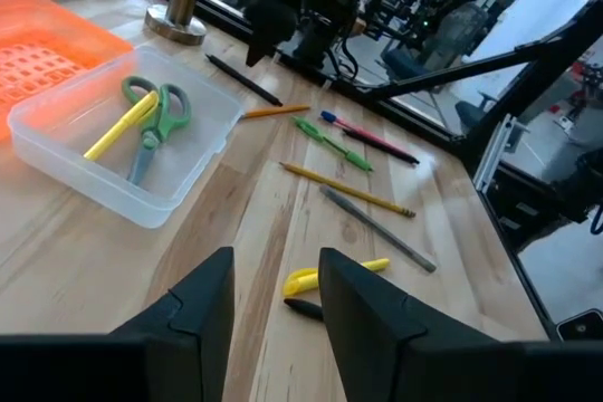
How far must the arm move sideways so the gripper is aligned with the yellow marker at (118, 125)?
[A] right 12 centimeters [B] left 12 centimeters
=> [B]
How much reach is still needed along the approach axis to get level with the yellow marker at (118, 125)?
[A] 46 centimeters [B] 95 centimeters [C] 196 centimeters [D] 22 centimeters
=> [D]
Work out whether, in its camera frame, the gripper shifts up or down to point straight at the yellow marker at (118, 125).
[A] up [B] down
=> [A]
